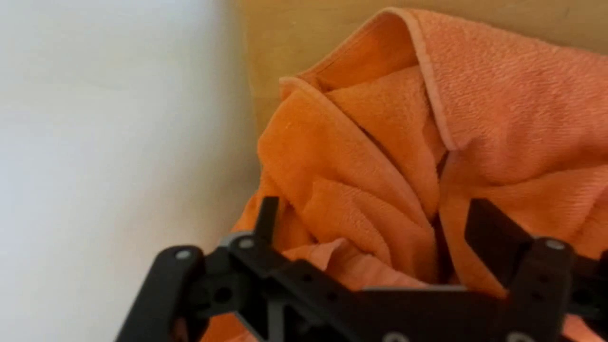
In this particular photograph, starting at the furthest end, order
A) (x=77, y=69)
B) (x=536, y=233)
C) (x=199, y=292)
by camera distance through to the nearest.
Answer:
(x=77, y=69), (x=536, y=233), (x=199, y=292)

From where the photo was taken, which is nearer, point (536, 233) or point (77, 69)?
point (536, 233)

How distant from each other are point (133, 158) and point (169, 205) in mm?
63

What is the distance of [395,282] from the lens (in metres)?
0.16

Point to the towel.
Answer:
[342,138]

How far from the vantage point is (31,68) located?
26.7 cm

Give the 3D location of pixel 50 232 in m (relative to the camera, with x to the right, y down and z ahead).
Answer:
(-0.213, 0.050, 0.290)

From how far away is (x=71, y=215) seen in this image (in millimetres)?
301

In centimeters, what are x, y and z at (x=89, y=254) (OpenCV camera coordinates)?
(-19.6, 7.4, 31.6)

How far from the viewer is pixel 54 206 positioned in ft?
0.95

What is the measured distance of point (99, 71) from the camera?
0.981 ft

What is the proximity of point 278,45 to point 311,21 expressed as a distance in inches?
1.63

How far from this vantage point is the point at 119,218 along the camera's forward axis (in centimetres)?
33.1

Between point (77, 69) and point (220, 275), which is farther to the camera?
point (77, 69)

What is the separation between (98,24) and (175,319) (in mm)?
300

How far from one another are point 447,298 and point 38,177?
315 mm

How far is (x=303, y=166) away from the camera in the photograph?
0.20 metres

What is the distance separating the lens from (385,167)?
0.616ft
